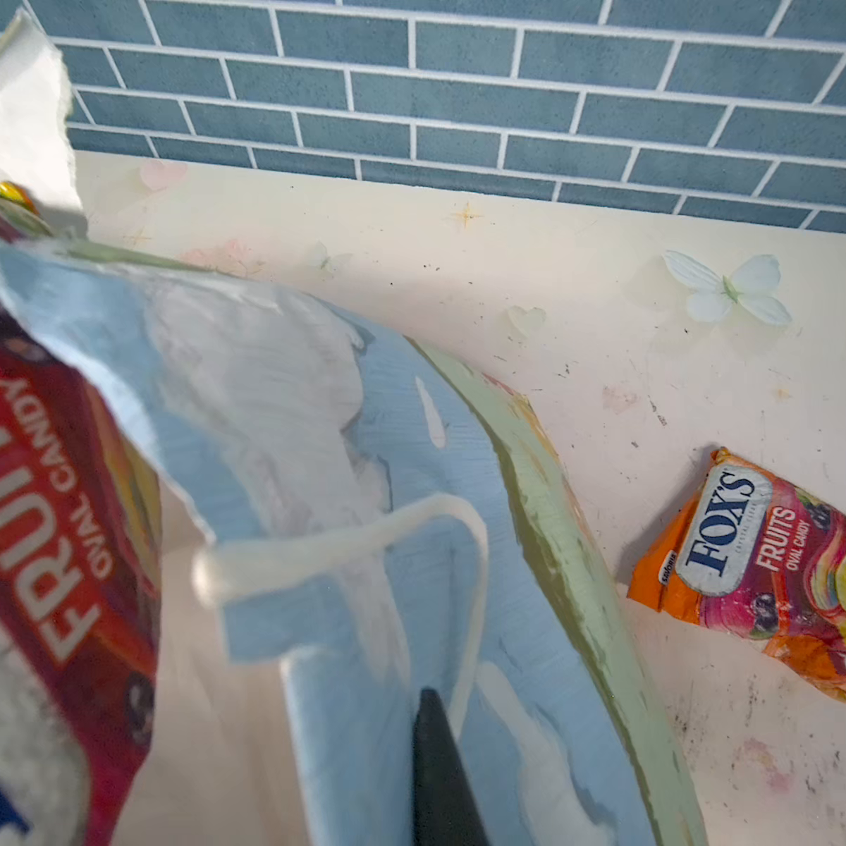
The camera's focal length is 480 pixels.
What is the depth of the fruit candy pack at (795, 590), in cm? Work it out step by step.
Actual size ≈ 9.5 cm
Opposite edges: (770, 656), (828, 504)
Size in the image = sqrt((828 - 770)^2 + (656 - 504)^2) = 163 px
Depth = focal length * actual size / size in the image = 480 * 9.5 / 163 = 28.0 cm
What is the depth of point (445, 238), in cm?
47.2
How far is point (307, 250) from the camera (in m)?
0.470
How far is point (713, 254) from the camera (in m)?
0.456
